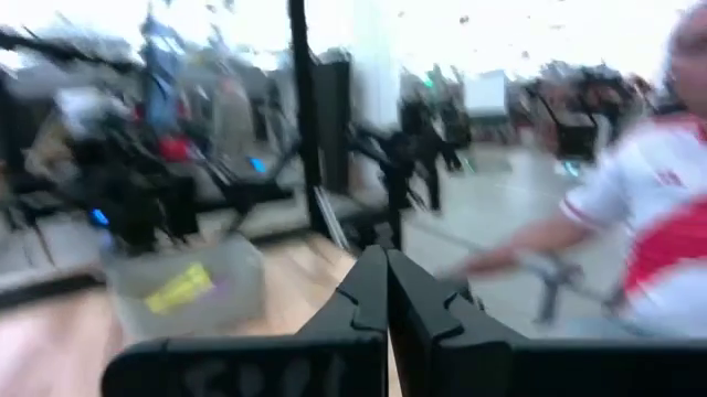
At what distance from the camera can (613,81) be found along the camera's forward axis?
2.735 m

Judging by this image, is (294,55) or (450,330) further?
(294,55)

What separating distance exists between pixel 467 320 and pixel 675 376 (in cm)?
3.1

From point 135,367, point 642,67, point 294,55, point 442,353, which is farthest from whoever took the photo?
point 642,67

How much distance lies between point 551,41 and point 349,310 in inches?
139.59

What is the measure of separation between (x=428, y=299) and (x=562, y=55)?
351.9 centimetres

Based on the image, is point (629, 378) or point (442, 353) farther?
point (442, 353)

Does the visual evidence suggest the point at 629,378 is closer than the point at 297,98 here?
Yes

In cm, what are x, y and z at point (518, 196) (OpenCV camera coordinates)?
(127.8, -4.1, 281.3)

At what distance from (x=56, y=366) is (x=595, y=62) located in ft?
11.582

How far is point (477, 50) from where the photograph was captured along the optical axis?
10.014 feet

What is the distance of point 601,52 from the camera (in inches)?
109.08

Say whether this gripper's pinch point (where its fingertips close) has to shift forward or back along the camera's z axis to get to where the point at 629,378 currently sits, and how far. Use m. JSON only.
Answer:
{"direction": "back", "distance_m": 0.073}

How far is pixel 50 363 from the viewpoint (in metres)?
0.433

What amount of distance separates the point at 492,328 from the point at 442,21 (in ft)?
11.010

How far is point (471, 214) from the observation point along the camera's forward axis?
2519 millimetres

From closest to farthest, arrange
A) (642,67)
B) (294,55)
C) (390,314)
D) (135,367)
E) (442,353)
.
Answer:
(135,367) < (442,353) < (390,314) < (294,55) < (642,67)

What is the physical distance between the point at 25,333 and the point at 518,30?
3465mm

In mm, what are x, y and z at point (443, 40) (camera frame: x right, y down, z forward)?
(732, -1366, 3001)

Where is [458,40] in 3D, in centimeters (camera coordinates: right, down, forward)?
(86.5, -137.0, 301.0)

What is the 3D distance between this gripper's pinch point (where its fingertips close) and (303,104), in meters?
0.675

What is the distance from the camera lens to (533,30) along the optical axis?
2941mm

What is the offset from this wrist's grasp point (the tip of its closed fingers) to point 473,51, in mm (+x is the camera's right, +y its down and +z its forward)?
(989, -1311, 2937)

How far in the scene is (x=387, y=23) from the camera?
2885 millimetres

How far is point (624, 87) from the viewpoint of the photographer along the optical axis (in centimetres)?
269.1

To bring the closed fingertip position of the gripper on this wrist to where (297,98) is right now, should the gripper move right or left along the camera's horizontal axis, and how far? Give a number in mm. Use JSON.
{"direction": "left", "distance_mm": 130}

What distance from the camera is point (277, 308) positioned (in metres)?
0.510
